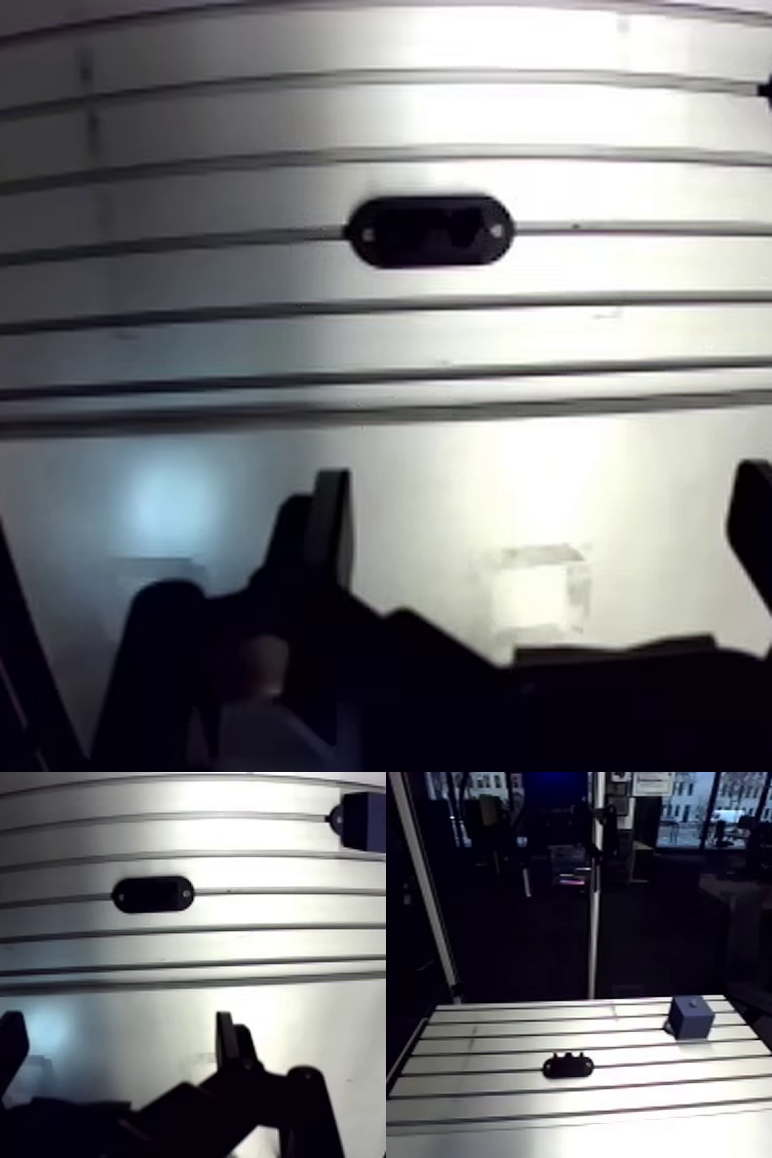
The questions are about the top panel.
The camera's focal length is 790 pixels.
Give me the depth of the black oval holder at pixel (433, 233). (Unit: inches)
I'd estimate 18.9 inches.
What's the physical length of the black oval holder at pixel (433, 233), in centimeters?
Estimated 10.8 centimeters.
